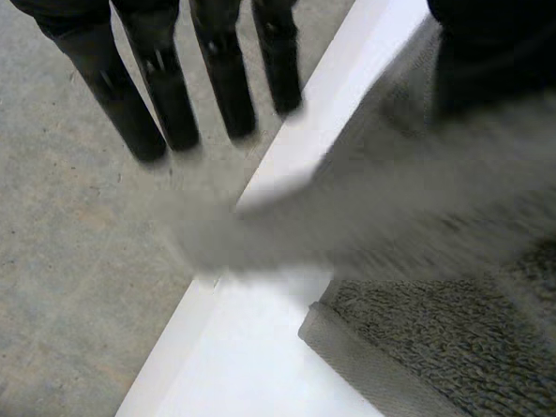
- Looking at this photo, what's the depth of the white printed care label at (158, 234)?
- Not in view
- is there a speckled grey floor here
Return a boolean.
- True
- What depth does the camera see point (131, 347) at?
- Roughly 0.48 metres
